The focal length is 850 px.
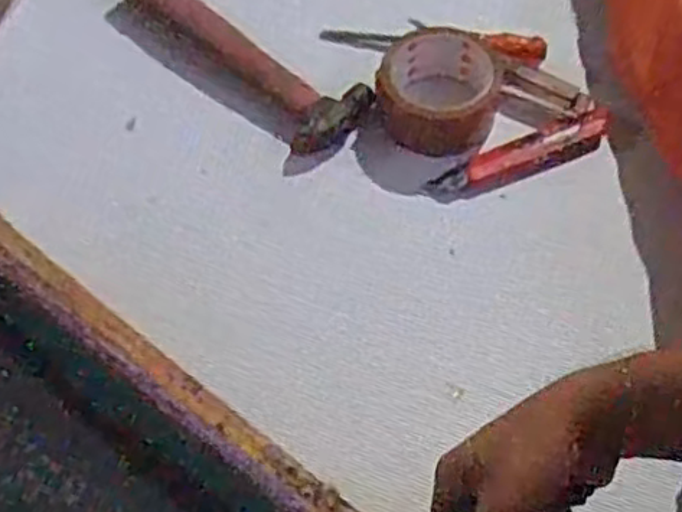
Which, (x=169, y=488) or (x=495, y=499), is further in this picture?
(x=169, y=488)

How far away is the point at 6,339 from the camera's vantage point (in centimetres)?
59.5

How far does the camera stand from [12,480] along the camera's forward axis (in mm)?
569

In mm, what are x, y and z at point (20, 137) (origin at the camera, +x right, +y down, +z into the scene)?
(-265, -98, 719)

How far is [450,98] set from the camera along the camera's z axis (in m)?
0.700

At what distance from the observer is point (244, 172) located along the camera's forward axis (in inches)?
26.93

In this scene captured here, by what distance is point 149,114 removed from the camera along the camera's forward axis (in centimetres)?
71.6

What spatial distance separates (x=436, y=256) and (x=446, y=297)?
33 mm

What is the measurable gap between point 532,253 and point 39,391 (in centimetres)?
37.1

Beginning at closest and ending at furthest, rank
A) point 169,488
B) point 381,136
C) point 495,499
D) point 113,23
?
point 495,499 → point 169,488 → point 381,136 → point 113,23

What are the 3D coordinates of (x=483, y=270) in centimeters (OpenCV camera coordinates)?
(10.8, 1.1, 64.7)

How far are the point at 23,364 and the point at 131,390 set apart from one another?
3.16 inches

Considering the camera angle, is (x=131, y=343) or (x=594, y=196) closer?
(x=131, y=343)

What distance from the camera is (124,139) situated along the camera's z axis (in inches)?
27.91

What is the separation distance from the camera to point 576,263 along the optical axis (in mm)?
647

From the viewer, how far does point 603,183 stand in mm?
671

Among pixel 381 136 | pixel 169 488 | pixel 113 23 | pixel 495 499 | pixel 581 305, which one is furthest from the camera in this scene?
pixel 113 23

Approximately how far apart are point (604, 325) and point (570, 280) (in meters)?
0.043

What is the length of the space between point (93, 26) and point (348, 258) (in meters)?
0.318

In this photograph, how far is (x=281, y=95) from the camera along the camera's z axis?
723 mm

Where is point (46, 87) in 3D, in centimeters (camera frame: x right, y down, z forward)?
(-24.9, -14.2, 73.5)

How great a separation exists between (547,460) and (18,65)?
0.547 m

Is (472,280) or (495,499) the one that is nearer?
(495,499)
